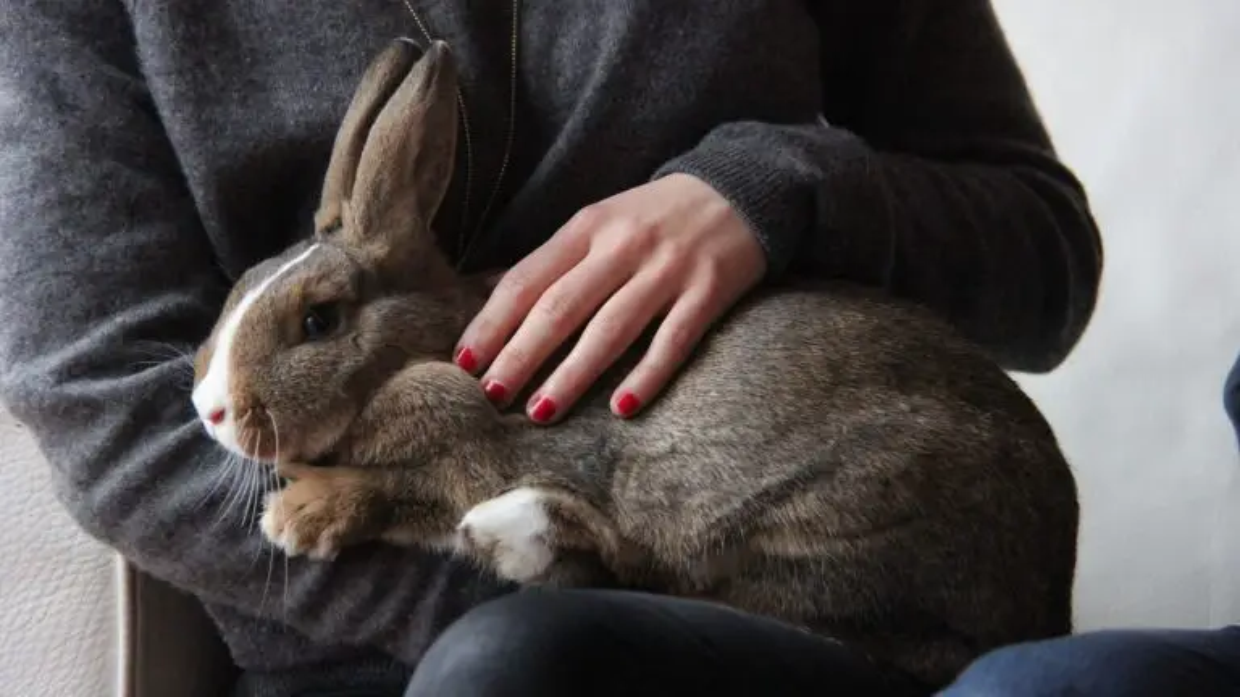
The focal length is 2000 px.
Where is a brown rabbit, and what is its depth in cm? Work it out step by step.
Position in the image: (666, 494)
Edge pixels: (226, 307), (1072, 559)
Apparent size = √((1072 − 226)² + (559 − 307)²) = 883 px
Actual size ≈ 41.0 cm
Depth = focal length × actual size ÷ apparent size = 2000 × 41.0 ÷ 883 = 92.9 cm
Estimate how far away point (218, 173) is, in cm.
103.4
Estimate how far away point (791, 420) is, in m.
0.909
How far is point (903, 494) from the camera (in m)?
0.893
